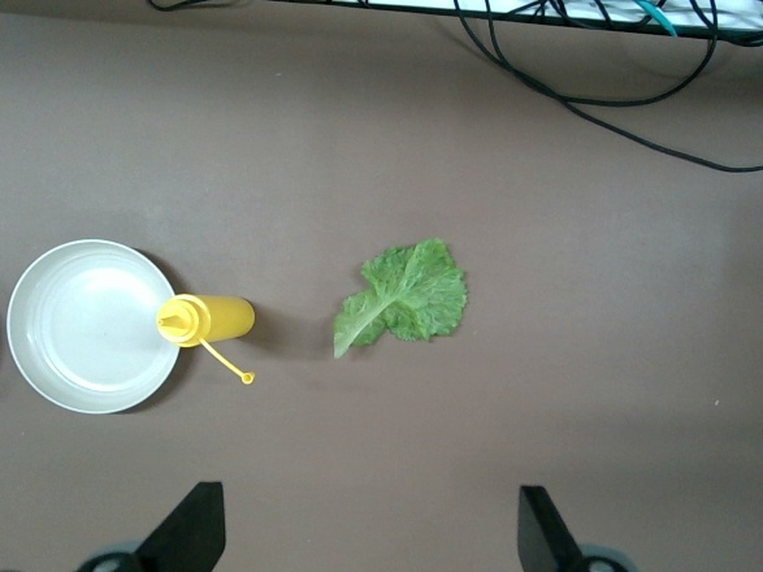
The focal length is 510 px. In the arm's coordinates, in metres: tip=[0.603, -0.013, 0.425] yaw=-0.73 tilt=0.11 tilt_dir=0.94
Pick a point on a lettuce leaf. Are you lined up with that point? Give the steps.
Lettuce leaf: at (415, 298)
Where the gripper would land: (401, 364)
Gap right in the picture: about 0.018 m
Gap up in the picture: about 0.078 m
Picture right, in the arm's axes = (cos(yaw), sin(yaw)) = (cos(-0.73), sin(-0.73)) = (0.745, -0.667)
Picture up, in the arm's axes = (-sin(yaw), cos(yaw)) = (0.667, 0.745)
Move = gap right * picture right + gap up * picture up = 0.018 * (0.745, -0.667) + 0.078 * (0.667, 0.745) = (0.065, 0.046) m
New position = tip + move = (0.603, -0.013) + (0.065, 0.046) = (0.668, 0.033) m
Distance to move = sqrt(0.065^2 + 0.046^2) = 0.080 m
Lined up (within 0.02 m)? 0.080 >= 0.02, so no
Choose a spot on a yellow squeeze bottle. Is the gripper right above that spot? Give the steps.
Yellow squeeze bottle: at (190, 319)
Where the gripper would land: (401, 364)
Gap right in the picture: about -0.180 m
Gap up in the picture: about 0.057 m
Picture right, in the arm's axes = (cos(yaw), sin(yaw)) = (cos(-0.73), sin(-0.73)) = (0.745, -0.667)
Picture up, in the arm's axes = (-sin(yaw), cos(yaw)) = (0.667, 0.745)
Move = gap right * picture right + gap up * picture up = -0.180 * (0.745, -0.667) + 0.057 * (0.667, 0.745) = (-0.096, 0.163) m
New position = tip + move = (0.603, -0.013) + (-0.096, 0.163) = (0.507, 0.150) m
Distance to move = sqrt((-0.096)^2 + 0.163^2) = 0.189 m
Lined up (within 0.02 m)? 0.189 >= 0.02, so no
